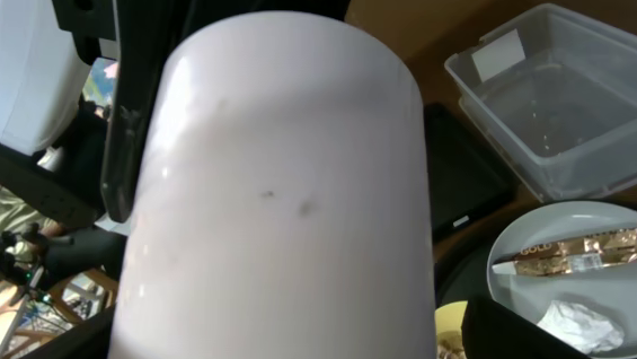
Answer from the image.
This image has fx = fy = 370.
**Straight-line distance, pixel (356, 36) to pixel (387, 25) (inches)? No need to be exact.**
Approx. 35 inches

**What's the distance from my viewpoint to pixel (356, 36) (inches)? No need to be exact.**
Approx. 3 inches

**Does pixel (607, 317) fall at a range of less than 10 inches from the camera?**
No

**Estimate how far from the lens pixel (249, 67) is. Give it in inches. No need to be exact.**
Approx. 3 inches

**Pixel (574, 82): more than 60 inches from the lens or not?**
No

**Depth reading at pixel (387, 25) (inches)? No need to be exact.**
Approx. 35 inches

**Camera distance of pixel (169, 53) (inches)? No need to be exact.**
Approx. 4 inches

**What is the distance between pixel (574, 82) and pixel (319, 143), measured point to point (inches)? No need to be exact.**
Approx. 27 inches

